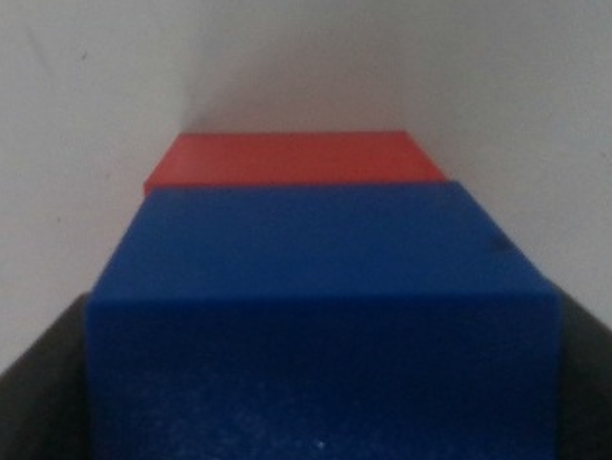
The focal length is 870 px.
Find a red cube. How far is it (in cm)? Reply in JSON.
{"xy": [288, 159], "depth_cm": 16.8}
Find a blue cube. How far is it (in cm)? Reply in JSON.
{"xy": [319, 341], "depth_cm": 9.8}
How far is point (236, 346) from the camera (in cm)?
9.8
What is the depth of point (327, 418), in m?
0.098
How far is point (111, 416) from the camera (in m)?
0.098
